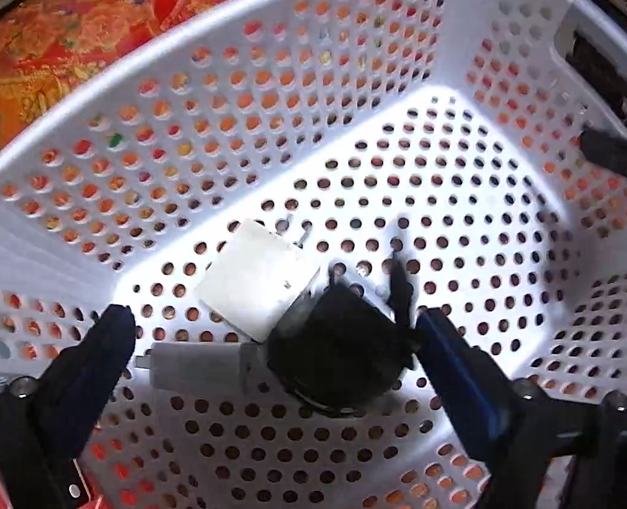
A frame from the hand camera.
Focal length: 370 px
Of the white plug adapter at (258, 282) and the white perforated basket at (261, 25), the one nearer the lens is the white perforated basket.
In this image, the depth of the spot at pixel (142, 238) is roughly 0.190 m.
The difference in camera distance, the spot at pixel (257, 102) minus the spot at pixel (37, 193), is 0.045 m.
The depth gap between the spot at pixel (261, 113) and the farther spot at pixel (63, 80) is 0.093 m.
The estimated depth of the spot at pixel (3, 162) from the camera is 0.099 m.
